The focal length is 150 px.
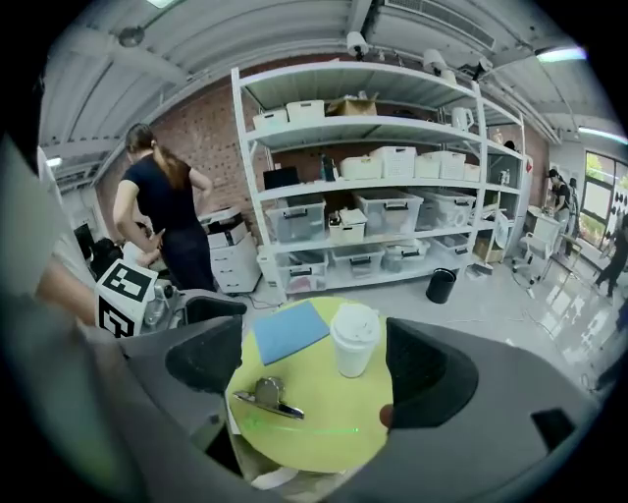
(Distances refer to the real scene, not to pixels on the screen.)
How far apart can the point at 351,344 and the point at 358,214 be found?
38.24 inches

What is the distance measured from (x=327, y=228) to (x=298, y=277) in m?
0.48

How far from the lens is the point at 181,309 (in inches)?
6.34

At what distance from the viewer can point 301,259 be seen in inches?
62.31

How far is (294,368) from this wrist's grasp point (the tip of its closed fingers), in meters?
0.36

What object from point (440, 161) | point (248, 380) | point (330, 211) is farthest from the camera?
point (330, 211)

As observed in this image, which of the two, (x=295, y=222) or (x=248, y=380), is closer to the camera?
(x=248, y=380)

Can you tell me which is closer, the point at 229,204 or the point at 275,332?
the point at 275,332

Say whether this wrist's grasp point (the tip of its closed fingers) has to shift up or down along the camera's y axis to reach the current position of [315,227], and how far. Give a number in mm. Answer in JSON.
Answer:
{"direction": "up", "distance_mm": 209}

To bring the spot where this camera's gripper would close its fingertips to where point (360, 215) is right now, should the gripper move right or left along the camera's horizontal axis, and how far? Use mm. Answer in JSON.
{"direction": "right", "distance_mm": 341}

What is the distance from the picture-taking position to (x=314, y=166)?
1457mm

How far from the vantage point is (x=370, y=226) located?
3.460ft

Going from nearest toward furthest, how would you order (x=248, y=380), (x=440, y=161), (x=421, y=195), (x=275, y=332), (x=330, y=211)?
(x=248, y=380) < (x=275, y=332) < (x=440, y=161) < (x=421, y=195) < (x=330, y=211)

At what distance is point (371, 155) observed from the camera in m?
1.06

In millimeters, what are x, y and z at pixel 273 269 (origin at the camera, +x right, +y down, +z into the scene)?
(-361, 188, 1267)

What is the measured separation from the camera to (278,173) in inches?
47.38

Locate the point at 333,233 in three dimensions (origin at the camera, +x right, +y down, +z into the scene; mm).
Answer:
(131, -105, 1040)

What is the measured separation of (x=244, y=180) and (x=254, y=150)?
682 millimetres

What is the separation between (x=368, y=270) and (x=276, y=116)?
146.1 cm

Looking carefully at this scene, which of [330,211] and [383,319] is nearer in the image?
[383,319]

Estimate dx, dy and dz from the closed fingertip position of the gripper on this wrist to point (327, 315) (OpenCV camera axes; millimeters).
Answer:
(51, 180, 380)

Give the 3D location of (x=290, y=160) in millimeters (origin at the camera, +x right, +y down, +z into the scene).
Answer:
(-250, -927, 1432)

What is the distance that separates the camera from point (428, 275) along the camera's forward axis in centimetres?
145.7

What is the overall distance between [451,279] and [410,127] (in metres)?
1.33

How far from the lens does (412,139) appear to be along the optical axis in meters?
1.19

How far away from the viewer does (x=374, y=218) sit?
1012 mm

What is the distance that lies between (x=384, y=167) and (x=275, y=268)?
1165mm
